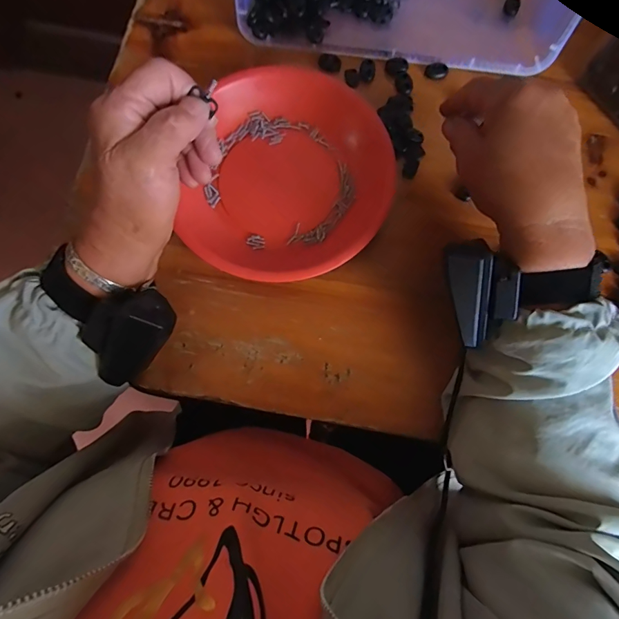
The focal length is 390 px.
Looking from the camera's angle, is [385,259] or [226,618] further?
[385,259]

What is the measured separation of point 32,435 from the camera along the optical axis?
0.28 m

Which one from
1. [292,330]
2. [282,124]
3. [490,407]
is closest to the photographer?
[490,407]

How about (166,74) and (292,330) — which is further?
(292,330)

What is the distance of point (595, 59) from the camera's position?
36.9cm

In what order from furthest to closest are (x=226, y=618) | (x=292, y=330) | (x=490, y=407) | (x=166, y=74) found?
(x=292, y=330) → (x=490, y=407) → (x=166, y=74) → (x=226, y=618)

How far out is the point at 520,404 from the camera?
0.26m

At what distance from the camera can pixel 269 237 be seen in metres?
0.35

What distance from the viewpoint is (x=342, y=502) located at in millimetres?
270

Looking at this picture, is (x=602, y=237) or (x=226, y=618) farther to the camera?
(x=602, y=237)

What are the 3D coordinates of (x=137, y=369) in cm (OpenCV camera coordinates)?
(-11.9, 4.2, 27.4)

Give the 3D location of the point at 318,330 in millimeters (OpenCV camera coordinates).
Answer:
(8, 18, 333)

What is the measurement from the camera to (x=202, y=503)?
23.5 centimetres

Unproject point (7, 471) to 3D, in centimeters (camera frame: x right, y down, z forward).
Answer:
(-20.2, 10.9, 26.4)

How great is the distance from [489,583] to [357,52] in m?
0.44

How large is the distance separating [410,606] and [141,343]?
0.691 ft

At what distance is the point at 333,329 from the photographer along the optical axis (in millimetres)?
333

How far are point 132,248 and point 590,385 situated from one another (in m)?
0.29

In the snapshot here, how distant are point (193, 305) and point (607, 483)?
317mm

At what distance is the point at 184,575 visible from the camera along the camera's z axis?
0.638 ft

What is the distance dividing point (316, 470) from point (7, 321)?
24.8cm

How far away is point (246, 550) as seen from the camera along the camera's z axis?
0.20m

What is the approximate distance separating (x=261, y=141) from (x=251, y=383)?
0.722ft
